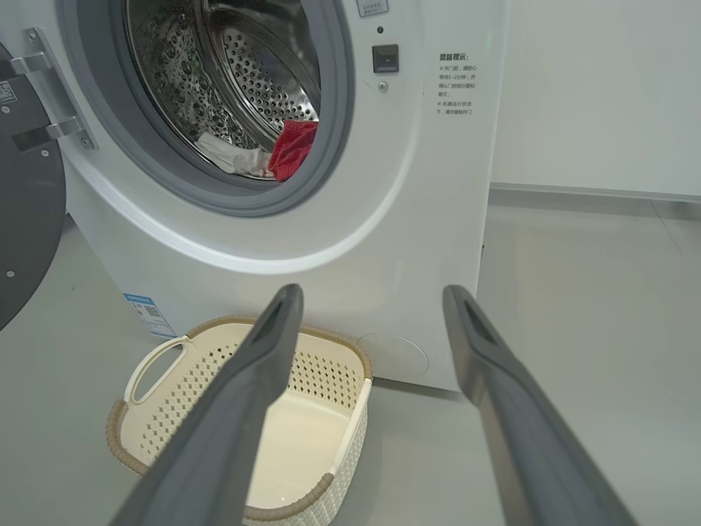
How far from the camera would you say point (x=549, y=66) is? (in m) About 0.722 metres from the camera.
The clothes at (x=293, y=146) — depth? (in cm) About 43.6 centimetres from the camera.
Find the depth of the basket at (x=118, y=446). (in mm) Looks like 354 millimetres.
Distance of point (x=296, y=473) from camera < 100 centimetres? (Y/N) Y
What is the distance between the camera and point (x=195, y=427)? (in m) Around 0.062 metres.
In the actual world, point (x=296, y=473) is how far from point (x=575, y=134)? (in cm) Looks like 86.1 centimetres.
